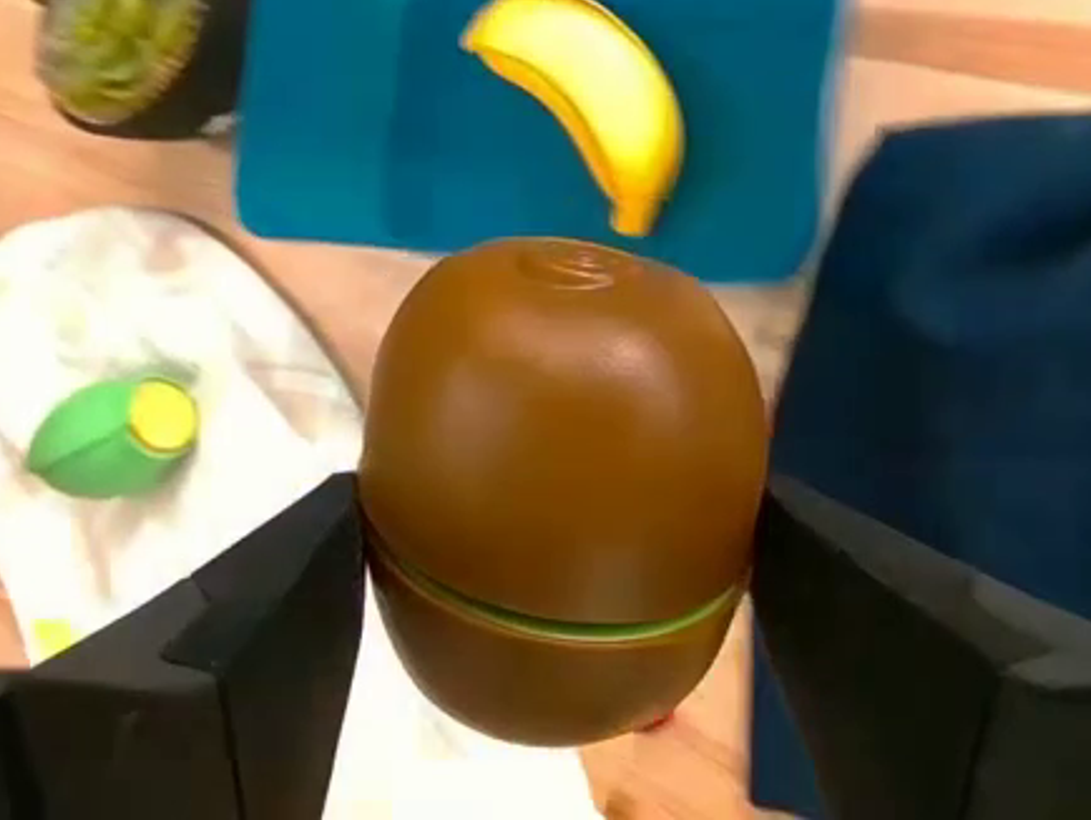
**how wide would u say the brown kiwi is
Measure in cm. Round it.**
My estimate is 5 cm.

